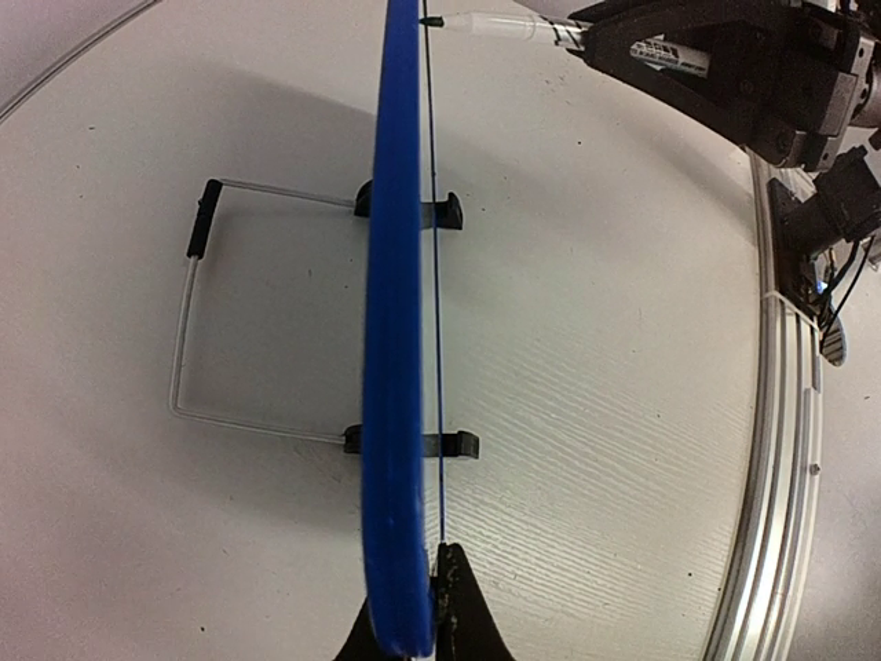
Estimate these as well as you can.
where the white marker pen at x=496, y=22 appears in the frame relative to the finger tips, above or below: above
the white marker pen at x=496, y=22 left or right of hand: right
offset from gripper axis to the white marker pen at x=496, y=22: right by 2.1 centimetres, then up by 11.8 centimetres
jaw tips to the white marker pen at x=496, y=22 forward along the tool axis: 9.2 centimetres
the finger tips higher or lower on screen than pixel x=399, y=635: higher
